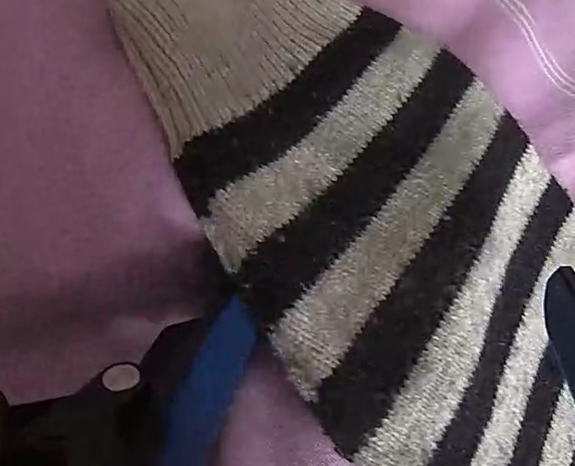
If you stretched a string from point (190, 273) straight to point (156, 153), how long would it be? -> 28 millimetres
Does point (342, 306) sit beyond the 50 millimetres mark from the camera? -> Yes
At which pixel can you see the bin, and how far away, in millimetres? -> No bin visible
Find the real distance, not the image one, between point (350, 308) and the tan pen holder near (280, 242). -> Not visible
